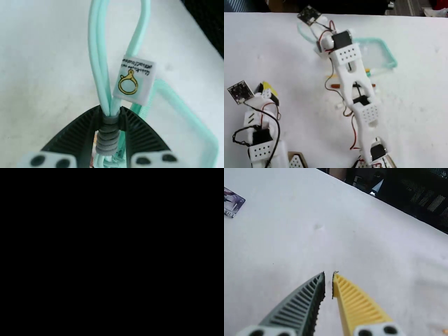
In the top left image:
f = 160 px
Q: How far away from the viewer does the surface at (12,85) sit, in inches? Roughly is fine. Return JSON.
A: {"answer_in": 10}
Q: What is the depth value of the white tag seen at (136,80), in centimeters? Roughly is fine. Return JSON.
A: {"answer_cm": 11}
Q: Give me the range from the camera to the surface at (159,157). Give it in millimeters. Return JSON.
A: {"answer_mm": 75}
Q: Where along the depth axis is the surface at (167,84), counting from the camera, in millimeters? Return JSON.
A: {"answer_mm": 307}
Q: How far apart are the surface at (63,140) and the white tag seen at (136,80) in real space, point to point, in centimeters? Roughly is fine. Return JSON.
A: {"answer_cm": 6}
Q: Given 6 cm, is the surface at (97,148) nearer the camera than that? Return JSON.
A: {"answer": false}
